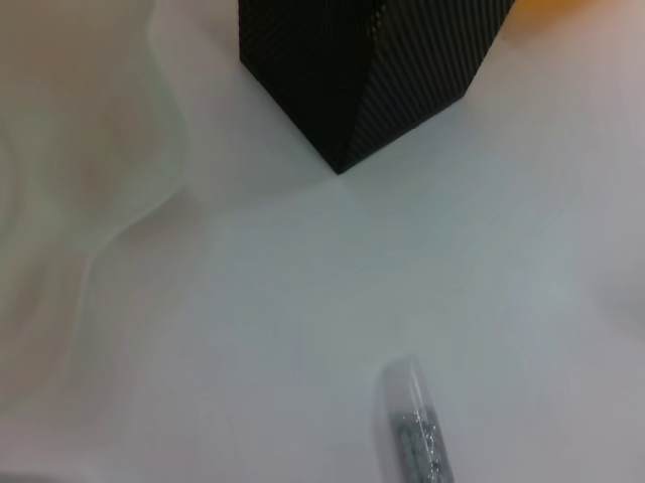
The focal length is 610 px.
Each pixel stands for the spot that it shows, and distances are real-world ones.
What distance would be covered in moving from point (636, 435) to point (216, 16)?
0.24 m

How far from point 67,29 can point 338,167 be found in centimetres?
11.3

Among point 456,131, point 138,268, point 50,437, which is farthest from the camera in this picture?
point 456,131

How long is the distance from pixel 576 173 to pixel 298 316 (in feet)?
0.43

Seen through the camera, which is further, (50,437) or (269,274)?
(269,274)

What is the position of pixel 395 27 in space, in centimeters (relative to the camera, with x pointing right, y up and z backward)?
(2.3, 6.2, -17.7)

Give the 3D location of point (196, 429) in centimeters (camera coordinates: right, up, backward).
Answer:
(-4.0, -6.1, -20.4)

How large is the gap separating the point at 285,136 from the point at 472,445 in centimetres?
13.7

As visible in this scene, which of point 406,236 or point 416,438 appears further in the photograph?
point 406,236

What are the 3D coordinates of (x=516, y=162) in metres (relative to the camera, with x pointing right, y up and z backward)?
(0.083, 0.034, -0.257)

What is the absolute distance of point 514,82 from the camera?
0.27 meters

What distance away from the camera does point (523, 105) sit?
0.884ft

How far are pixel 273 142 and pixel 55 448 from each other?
0.14 m

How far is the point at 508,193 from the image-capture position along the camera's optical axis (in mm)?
251

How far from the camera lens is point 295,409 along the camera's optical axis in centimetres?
20.9

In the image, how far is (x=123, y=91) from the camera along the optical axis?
206 millimetres

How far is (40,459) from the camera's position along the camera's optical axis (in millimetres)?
196

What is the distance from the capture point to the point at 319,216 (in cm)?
23.9

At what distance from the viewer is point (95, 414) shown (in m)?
0.20

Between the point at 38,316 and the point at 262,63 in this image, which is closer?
the point at 38,316

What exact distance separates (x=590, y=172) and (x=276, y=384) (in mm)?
157

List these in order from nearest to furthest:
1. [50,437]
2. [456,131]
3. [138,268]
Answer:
[50,437] < [138,268] < [456,131]

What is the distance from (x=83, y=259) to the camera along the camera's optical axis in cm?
22.3
